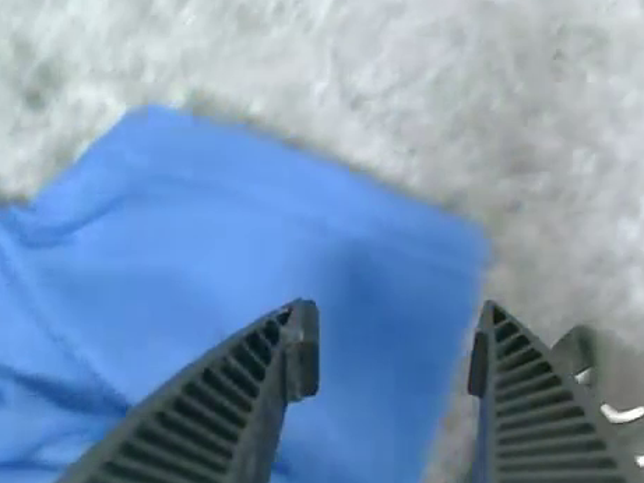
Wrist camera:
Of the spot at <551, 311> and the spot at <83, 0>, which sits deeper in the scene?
the spot at <551, 311>
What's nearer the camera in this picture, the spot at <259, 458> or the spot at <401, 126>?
the spot at <259, 458>
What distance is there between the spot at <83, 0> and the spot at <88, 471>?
approx. 12 centimeters
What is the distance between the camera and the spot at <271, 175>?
approx. 17 centimeters
